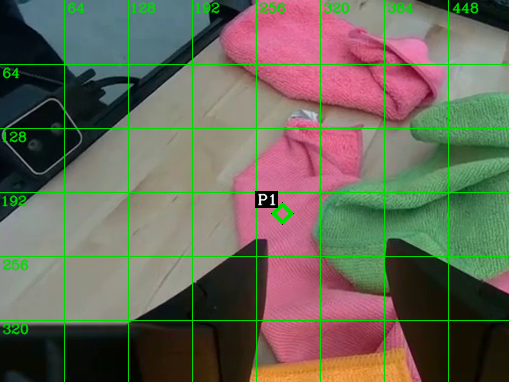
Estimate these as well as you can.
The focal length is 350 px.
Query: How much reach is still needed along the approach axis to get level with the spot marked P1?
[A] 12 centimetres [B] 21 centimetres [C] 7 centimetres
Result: [A] 12 centimetres
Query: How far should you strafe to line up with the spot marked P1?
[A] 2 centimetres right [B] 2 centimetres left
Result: [B] 2 centimetres left
